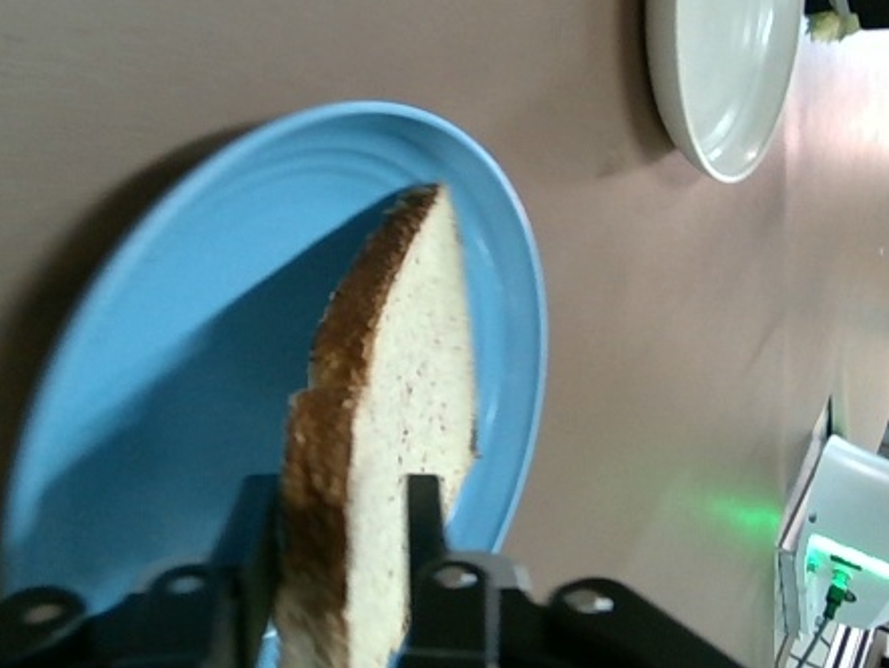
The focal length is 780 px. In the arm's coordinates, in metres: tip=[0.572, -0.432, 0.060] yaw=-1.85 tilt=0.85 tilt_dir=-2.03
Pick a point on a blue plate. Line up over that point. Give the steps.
Blue plate: at (208, 339)
Where the gripper would land: (345, 520)
Error right in the picture ≈ 0.009 m (measured parallel to the ground, though from here the point appears left of the landing spot)
Error up in the picture ≈ 0.024 m
Picture right, in the arm's axes = (cos(yaw), sin(yaw)) = (cos(-1.85), sin(-1.85)) = (-0.276, -0.961)
Picture up, in the arm's axes = (-sin(yaw), cos(yaw)) = (0.961, -0.276)
Move = error right × picture right + error up × picture up = 0.009 × (-0.276, -0.961) + 0.024 × (0.961, -0.276) = (0.021, -0.015) m
Target = tip + move = (0.572, -0.432) + (0.021, -0.015) = (0.593, -0.447) m
Length of the move = √(0.021² + (-0.015)²) = 0.026 m
Lined up before moving (within 0.02 m)? 0.026 ≥ 0.02, so no
